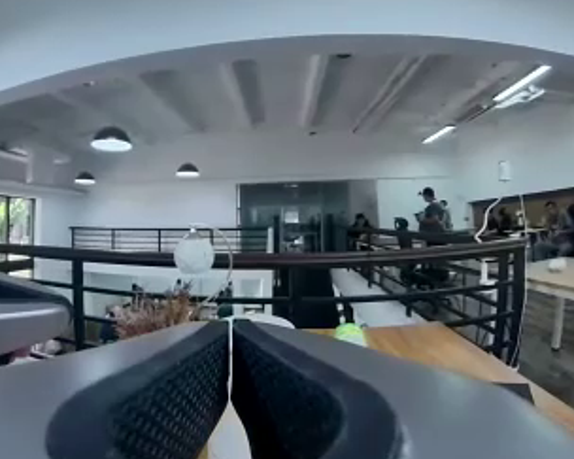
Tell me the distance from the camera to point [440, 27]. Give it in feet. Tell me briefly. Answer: Depth: 4.6 feet.
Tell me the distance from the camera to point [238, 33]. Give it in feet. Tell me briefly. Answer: Depth: 4.4 feet.
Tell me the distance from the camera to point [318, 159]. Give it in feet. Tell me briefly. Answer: Depth: 21.3 feet.
